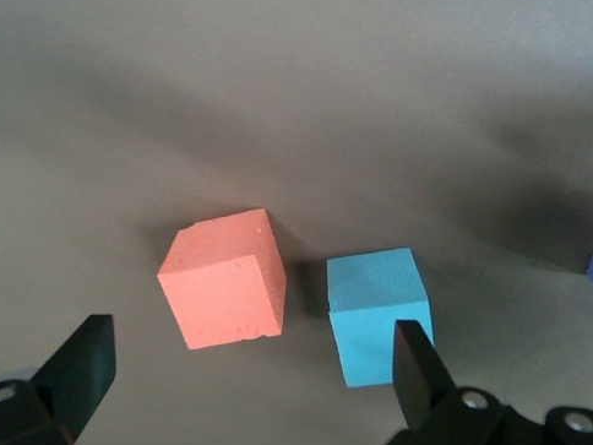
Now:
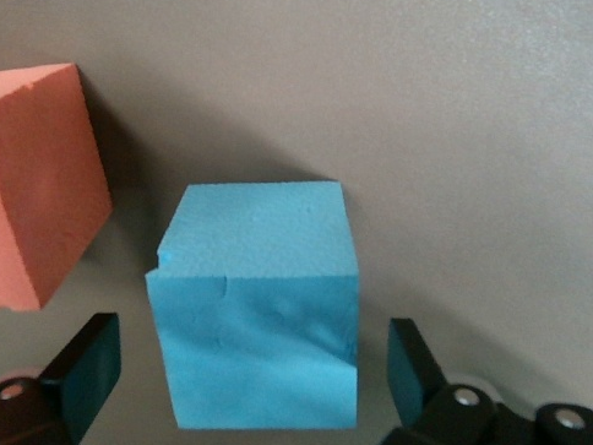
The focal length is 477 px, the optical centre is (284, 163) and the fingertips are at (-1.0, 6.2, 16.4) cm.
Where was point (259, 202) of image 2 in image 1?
[369, 266]
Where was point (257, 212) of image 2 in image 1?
[370, 272]
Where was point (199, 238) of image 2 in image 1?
[345, 290]
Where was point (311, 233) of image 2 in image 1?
[401, 281]
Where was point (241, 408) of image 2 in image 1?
[375, 374]
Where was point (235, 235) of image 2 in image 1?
[363, 287]
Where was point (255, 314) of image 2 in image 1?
[380, 326]
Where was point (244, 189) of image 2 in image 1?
[359, 258]
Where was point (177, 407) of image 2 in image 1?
[346, 377]
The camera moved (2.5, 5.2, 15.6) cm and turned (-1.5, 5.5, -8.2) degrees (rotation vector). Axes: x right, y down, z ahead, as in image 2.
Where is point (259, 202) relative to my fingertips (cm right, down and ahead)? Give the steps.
In image 1: (369, 266)
Lens distortion: small
Without the rotation = (369, 266) rotated by (1.5, -5.5, 8.2) degrees = (308, 260)
Disparity in y = 260 − 202 = 58 px
Pixels from centre = 260 − 163 = 97 px
Depth = (focal length × move down − pixels from centre × move ahead) / disparity = (477 × 5.2 − 97 × 15.6) / 58 = (2480.4 − 1513.2) / 58 = 967.2 / 58 = 16.7 cm
Right of the camera = (x − centre x) × depth / focal length = (259 − 284) × 16.7 / 477 = -0.9 cm
Down from the camera = (y − centre y) × depth / focal length = (202 − 163) × 16.7 / 477 = 1.4 cm
Offset = (right, down, depth) − fingertips = (-0.9, 1.4, 16.7) − (-1.0, 6.2, 16.4) = (0.1, -4.8, 0.3) cm
Between the fingers? no
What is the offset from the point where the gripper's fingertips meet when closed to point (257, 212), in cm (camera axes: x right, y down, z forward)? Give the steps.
In image 1: (370, 272)
Lens distortion: small
Without the rotation = (370, 272) rotated by (1.5, -5.5, 8.2) degrees = (308, 266)
Disparity in y = 266 − 212 = 54 px
Pixels from centre = 266 − 163 = 103 px
Depth = (focal length × move down − pixels from centre × move ahead) / disparity = (477 × 5.2 − 103 × 15.6) / 54 = (2480.4 − 1606.8) / 54 = 873.6 / 54 = 16.2 cm
Right of the camera = (x − centre x) × depth / focal length = (257 − 284) × 16.2 / 477 = -0.9 cm
Down from the camera = (y − centre y) × depth / focal length = (212 − 163) × 16.2 / 477 = 1.7 cm
Offset = (right, down, depth) − fingertips = (-0.9, 1.7, 16.2) − (-1.0, 6.2, 16.4) = (0.1, -4.5, -0.2) cm
Between the fingers? no
